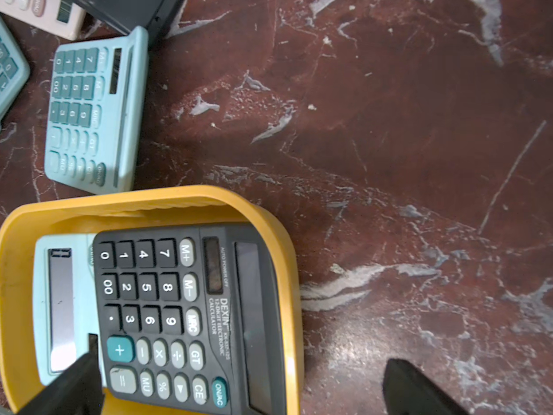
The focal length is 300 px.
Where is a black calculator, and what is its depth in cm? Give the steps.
Pixel: (186, 283)
Edges: (182, 226), (196, 411)
Size in the image = √((196 − 182)² + (411 − 226)²) = 186 px
Physical size ≈ 11.7 cm
Depth = focal length × physical size ÷ size in the image = 300 × 11.7 ÷ 186 = 18.9 cm
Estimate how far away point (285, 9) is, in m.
0.206
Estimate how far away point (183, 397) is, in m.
0.203
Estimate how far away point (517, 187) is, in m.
0.157
